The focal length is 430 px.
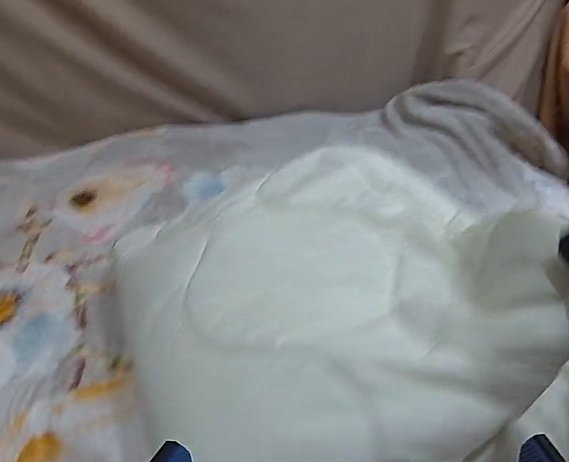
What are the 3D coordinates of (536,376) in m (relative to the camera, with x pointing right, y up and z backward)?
(0.102, -0.056, -0.147)

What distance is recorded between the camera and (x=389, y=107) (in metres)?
0.771

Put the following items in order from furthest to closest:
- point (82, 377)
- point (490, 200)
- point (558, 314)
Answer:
point (490, 200) > point (82, 377) > point (558, 314)

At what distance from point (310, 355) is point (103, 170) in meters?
0.508

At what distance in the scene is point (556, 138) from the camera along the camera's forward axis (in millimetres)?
764

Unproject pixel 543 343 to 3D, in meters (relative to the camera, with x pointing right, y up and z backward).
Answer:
(0.105, -0.043, -0.148)

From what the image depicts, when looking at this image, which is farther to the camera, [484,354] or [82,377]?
[82,377]

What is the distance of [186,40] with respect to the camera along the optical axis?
2.012ft

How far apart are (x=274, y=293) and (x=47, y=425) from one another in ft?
0.667

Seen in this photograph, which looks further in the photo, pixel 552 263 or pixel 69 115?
pixel 69 115

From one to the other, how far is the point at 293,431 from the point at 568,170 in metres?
0.819

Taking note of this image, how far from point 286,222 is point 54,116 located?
544mm

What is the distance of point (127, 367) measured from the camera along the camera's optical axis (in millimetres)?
309

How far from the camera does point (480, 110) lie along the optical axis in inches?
27.42

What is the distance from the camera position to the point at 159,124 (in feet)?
2.269

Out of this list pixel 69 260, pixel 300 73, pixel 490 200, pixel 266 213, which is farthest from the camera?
pixel 300 73

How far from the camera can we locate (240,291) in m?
0.213

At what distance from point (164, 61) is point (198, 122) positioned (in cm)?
13.1

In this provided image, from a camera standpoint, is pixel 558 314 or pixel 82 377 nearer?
pixel 558 314

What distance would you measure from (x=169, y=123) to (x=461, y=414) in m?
0.662

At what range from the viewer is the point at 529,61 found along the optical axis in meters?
0.738

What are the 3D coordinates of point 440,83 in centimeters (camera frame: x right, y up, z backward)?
(26.8, 27.8, -71.7)

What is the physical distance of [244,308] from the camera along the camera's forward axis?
20.4 centimetres
